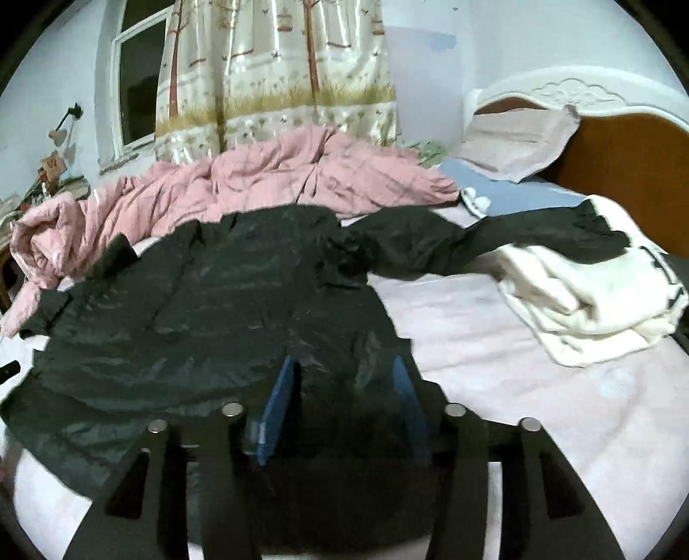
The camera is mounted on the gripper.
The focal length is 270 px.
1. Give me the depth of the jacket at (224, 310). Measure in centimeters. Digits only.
29
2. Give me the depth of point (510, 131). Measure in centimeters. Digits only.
65
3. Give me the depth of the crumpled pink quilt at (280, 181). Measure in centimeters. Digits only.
58
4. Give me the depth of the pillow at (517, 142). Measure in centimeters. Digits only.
59
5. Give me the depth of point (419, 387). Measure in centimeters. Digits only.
9
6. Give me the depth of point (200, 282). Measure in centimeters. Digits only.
35
